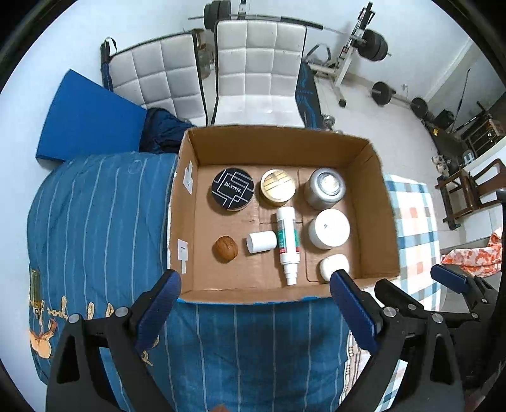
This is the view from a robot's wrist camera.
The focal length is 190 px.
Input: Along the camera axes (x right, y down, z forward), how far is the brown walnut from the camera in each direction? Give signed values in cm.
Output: (-4.3, 5.5, 30.0)
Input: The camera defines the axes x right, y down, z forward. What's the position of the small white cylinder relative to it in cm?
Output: (1.2, 4.4, 30.5)
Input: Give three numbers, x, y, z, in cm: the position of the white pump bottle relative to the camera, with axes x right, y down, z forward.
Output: (5.5, 4.9, 30.7)
